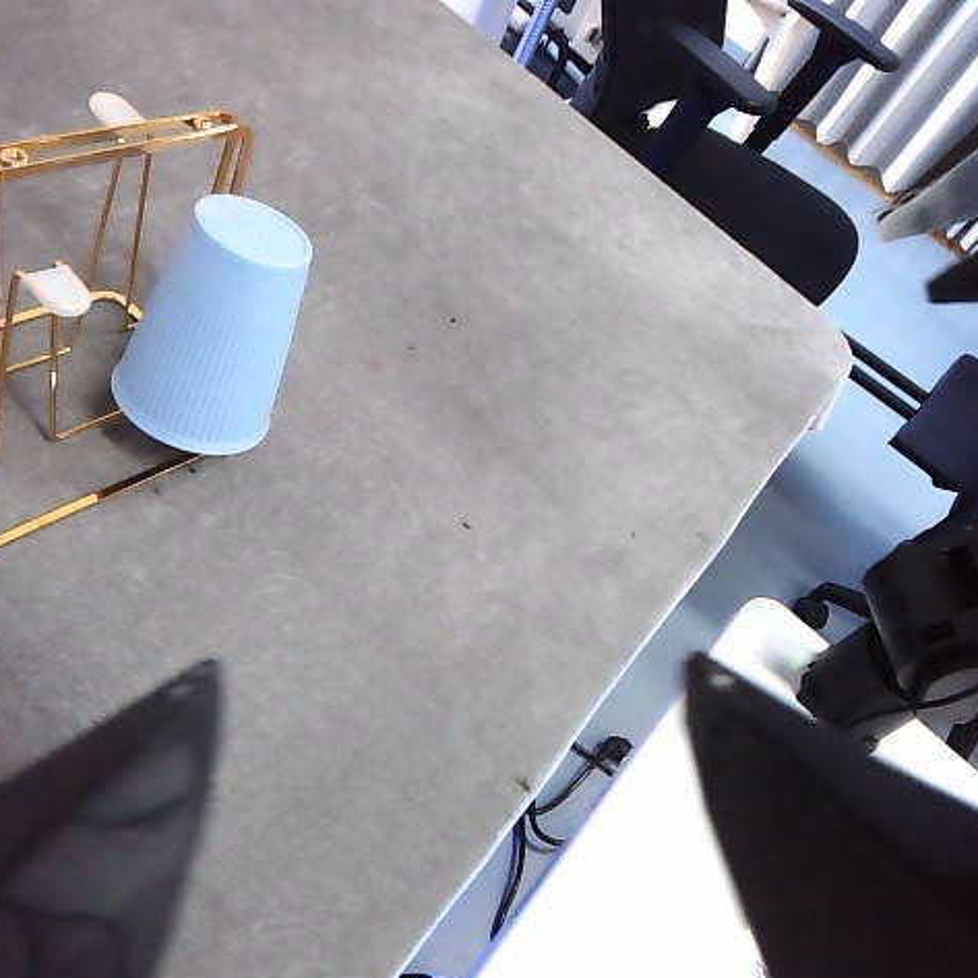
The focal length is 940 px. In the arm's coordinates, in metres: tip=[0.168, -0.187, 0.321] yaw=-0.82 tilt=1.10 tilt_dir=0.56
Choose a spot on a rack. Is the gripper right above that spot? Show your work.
Rack: pixel (3, 158)
Going straight down, the gripper lands: below the picture
Offset right in the picture ≈ -0.135 m
Offset up in the picture ≈ 0.270 m
Picture right, in the arm's axes = (cos(yaw), sin(yaw)) = (cos(-0.82), sin(-0.82)) = (0.682, -0.731)
Picture up, in the arm's axes = (-sin(yaw), cos(yaw)) = (0.731, 0.682)
Move = offset right × picture right + offset up × picture up = -0.135 × (0.682, -0.731) + 0.270 × (0.731, 0.682) = (0.105, 0.283) m
New position = tip + move = (0.168, -0.187) + (0.105, 0.283) = (0.273, 0.096) m
Length of the move = √(0.105² + 0.283²) = 0.302 m
Lined up (within 0.02 m)? 0.302 ≥ 0.02, so no
